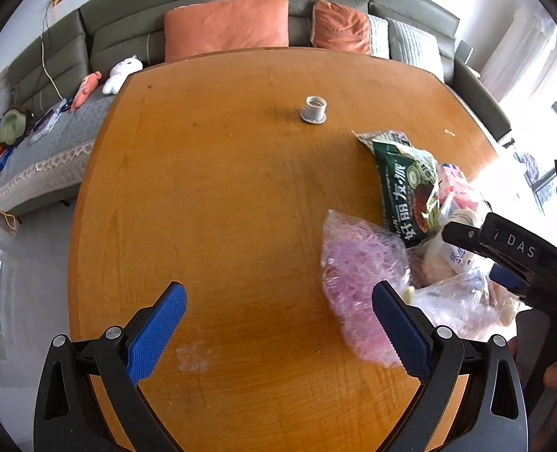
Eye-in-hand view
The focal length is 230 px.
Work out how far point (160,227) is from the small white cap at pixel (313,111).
Best guess: 8.5 inches.
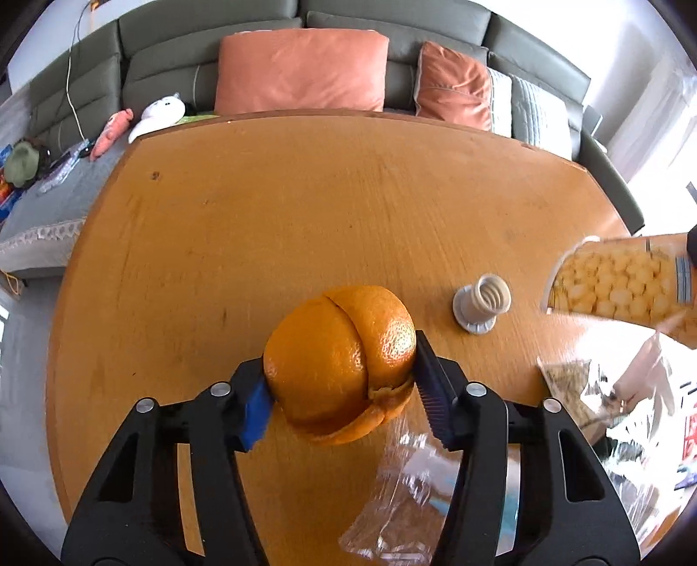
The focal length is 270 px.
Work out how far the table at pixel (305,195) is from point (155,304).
Best guess: 5.1 inches.
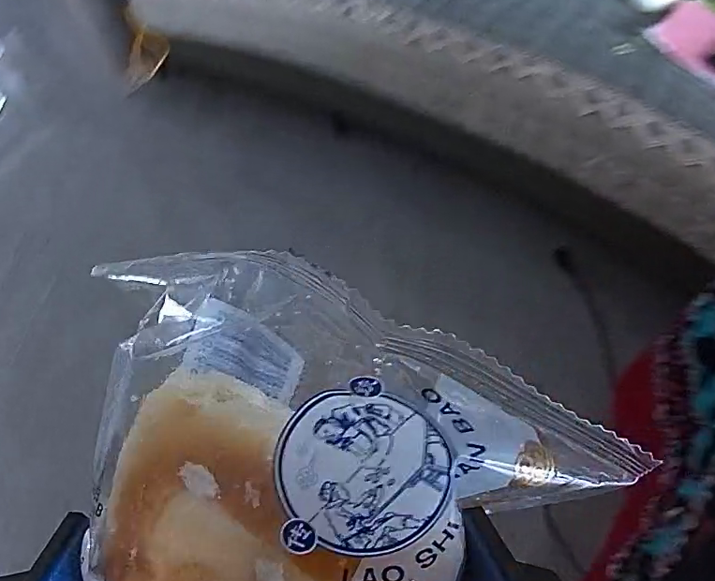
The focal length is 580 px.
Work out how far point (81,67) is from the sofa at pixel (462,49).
Best guess: 52.8 inches.
